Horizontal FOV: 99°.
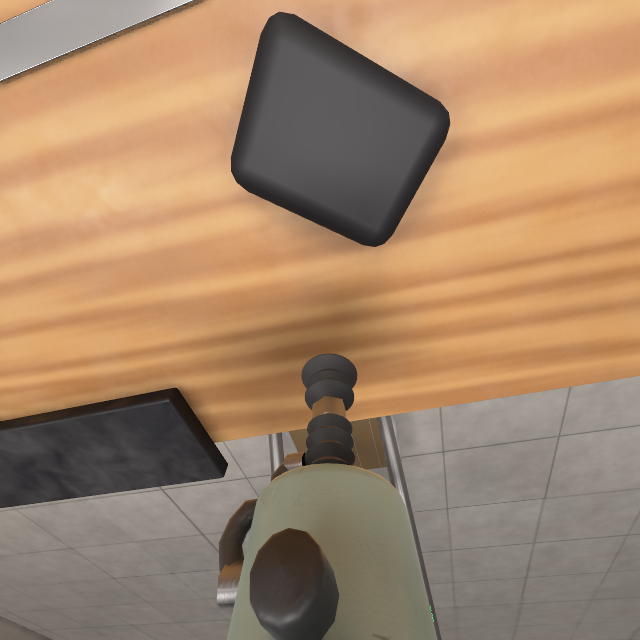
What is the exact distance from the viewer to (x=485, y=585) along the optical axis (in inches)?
94.15

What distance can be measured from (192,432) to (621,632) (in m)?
5.201

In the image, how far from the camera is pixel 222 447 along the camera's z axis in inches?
62.42

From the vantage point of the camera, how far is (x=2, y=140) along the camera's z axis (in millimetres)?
206

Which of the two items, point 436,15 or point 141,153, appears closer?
point 436,15

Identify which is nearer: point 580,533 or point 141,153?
point 141,153

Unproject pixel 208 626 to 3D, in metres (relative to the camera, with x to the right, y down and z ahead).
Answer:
(-1.270, 3.492, 3.117)

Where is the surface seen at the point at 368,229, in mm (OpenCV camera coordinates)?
(35, -65, 197)

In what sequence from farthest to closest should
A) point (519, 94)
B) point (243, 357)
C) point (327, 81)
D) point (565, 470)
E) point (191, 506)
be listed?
point (191, 506), point (565, 470), point (243, 357), point (519, 94), point (327, 81)

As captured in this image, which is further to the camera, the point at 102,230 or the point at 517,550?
the point at 517,550

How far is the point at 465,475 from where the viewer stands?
1.651 m

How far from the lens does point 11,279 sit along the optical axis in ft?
0.855

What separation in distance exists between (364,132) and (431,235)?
0.333ft

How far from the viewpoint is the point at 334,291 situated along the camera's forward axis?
10.15 inches

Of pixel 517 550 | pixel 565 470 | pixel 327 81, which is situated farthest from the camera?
pixel 517 550

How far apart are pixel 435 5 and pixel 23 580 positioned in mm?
4651

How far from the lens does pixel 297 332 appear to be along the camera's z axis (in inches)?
11.05

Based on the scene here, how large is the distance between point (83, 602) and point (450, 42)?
4.845m

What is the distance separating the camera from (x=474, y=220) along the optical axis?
0.736 feet

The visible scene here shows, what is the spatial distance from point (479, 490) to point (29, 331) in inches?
87.03

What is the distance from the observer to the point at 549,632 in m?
2.913

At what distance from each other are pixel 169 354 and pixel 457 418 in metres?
1.503

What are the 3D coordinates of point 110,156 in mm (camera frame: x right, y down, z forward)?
(-160, -125, 209)
